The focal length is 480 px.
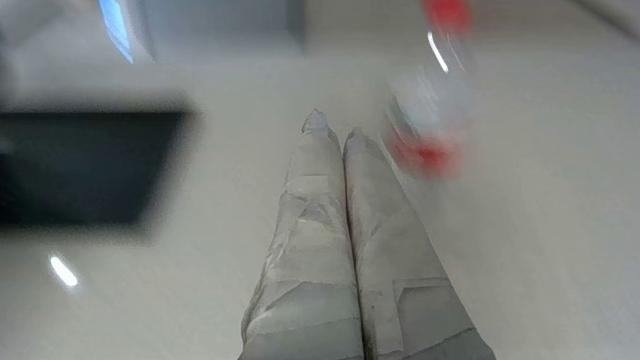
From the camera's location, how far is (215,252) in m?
0.400

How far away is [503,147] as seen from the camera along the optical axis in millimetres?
533

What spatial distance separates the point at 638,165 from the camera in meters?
0.512

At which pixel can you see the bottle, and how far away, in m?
(435,104), 0.381 m

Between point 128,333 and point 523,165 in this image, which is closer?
point 128,333

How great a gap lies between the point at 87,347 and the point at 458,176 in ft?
1.205

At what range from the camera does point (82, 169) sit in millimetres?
484

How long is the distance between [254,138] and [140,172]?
0.127 meters

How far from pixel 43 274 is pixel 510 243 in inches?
15.52

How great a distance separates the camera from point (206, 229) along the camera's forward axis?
16.43 inches

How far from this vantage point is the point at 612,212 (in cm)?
45.1

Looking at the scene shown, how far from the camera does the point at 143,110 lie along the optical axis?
56.9 cm

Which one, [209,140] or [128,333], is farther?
[209,140]

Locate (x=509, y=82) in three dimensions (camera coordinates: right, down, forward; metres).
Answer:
(0.260, -0.134, 0.662)

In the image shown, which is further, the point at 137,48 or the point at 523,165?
the point at 137,48

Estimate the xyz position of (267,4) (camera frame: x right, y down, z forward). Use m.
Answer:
(-0.189, -0.625, 1.678)

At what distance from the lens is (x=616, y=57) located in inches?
28.99

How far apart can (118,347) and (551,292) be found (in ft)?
1.090
